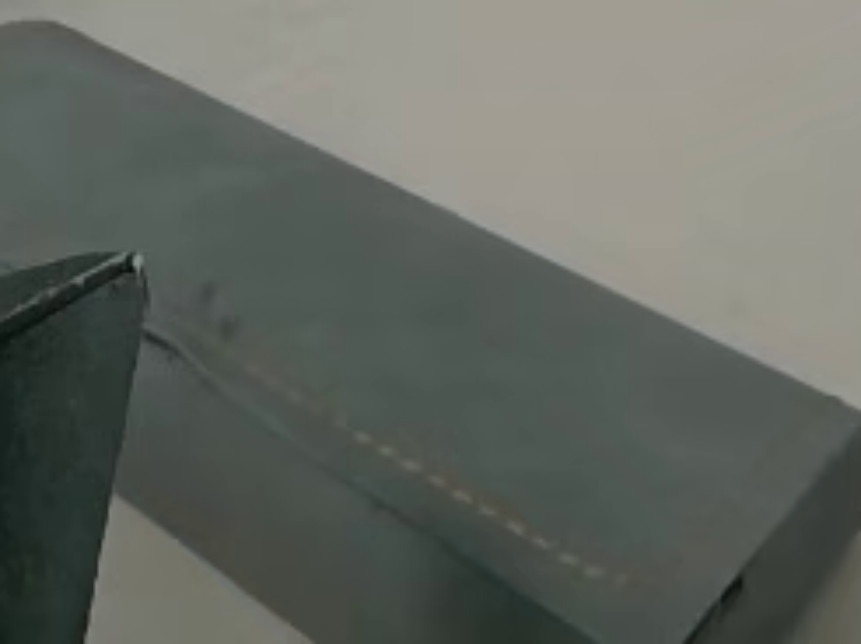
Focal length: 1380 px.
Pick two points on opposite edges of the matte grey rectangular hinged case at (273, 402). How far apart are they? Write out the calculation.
Actual size ≈ 5.3 cm
Opposite edges: (180, 539), (415, 196)
Size in the image = √((415 − 180)² + (539 − 196)²) = 416 px
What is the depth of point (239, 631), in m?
0.163
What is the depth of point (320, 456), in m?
0.150
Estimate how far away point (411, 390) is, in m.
0.154
